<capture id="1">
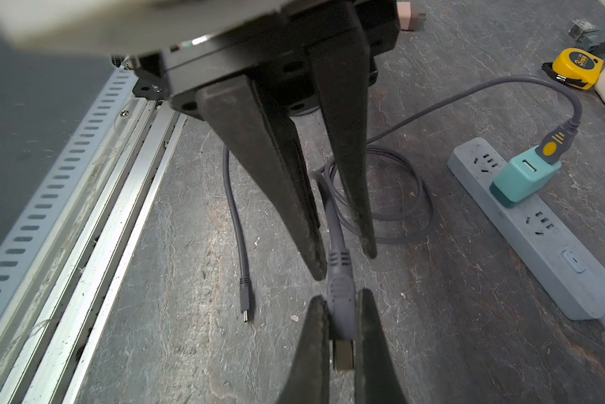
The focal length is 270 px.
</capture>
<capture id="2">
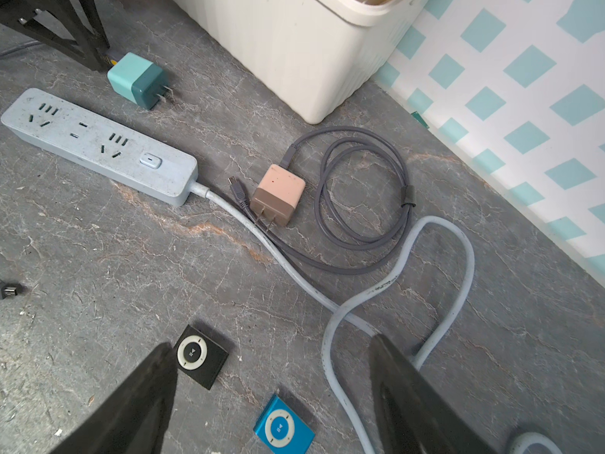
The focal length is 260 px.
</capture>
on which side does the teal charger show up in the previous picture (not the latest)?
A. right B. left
A
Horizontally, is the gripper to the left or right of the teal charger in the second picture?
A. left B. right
B
